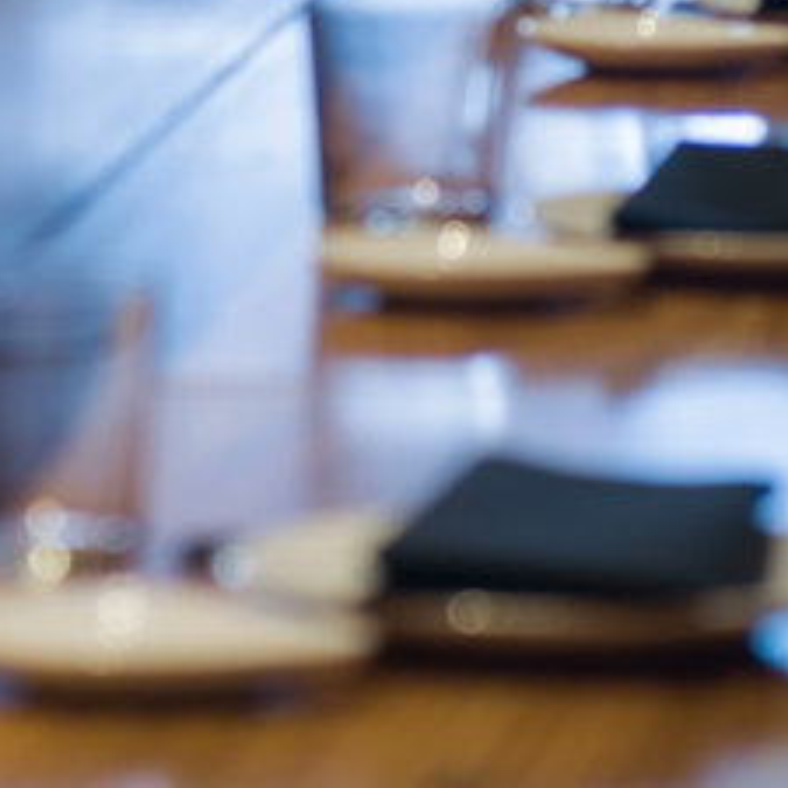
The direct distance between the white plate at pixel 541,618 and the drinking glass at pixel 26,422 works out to 0.6 ft.
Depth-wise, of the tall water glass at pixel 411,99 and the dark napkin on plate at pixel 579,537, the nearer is the dark napkin on plate.
